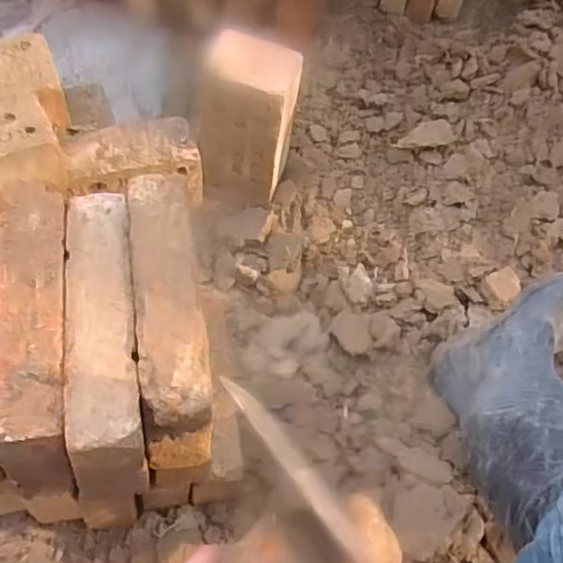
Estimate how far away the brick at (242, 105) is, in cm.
90.3
